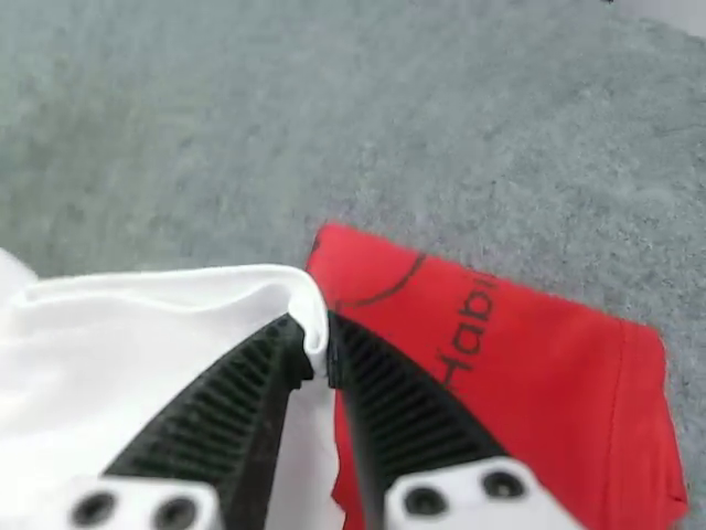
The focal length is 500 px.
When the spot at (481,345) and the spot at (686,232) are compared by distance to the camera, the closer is the spot at (481,345).
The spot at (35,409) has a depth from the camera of 158 mm.
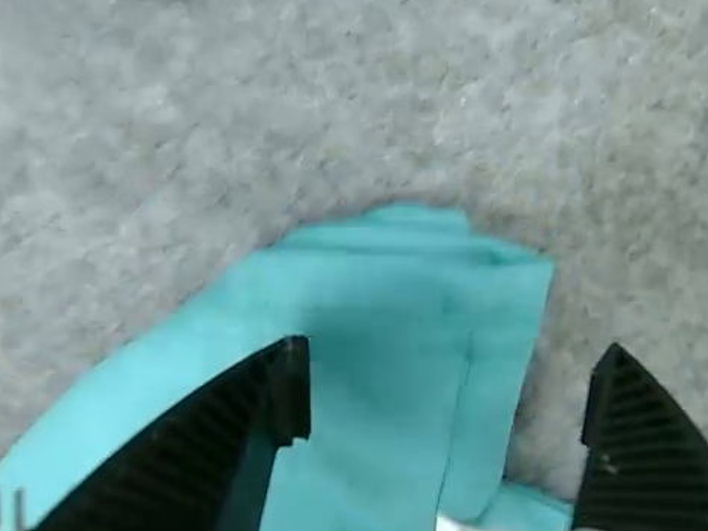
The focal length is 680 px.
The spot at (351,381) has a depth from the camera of 149 mm.
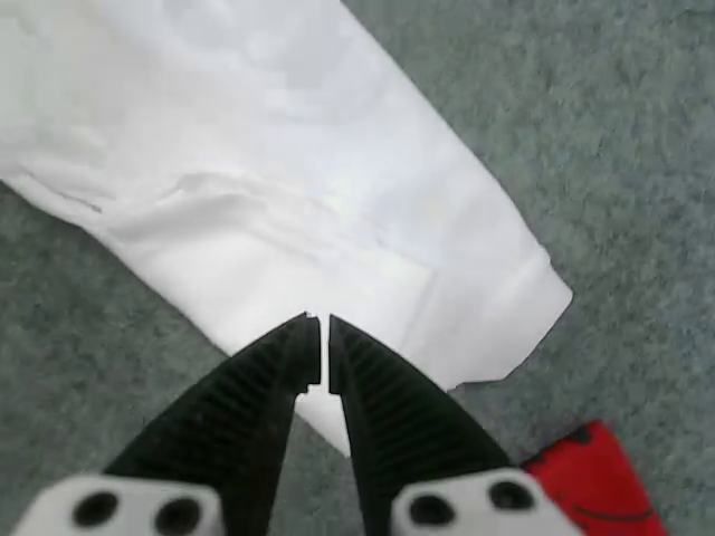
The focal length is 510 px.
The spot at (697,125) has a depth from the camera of 226 mm.
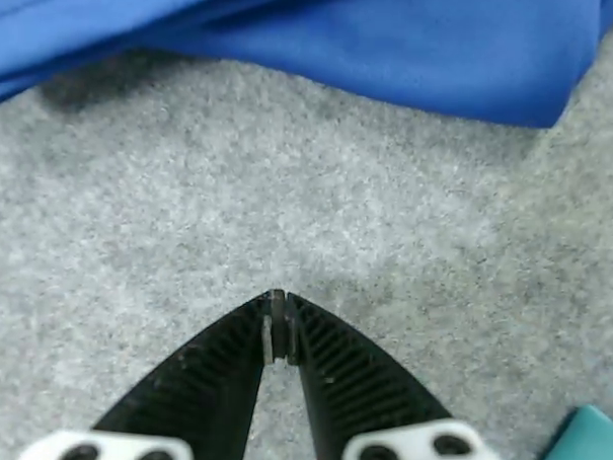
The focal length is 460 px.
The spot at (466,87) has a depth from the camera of 114 mm.
